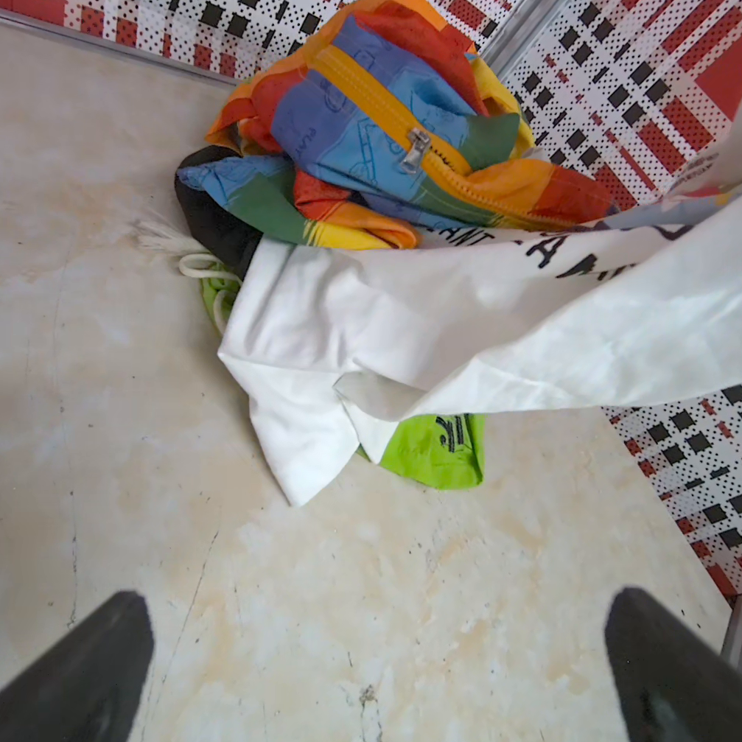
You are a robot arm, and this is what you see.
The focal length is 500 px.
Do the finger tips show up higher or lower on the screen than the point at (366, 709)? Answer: Higher
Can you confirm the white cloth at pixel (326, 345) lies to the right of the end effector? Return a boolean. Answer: False
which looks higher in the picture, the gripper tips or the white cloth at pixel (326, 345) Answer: The white cloth at pixel (326, 345)
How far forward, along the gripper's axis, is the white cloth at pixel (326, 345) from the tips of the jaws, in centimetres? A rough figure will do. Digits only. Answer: 19
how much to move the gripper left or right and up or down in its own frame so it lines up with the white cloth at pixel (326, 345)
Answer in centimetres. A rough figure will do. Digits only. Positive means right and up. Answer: (-2, -4)
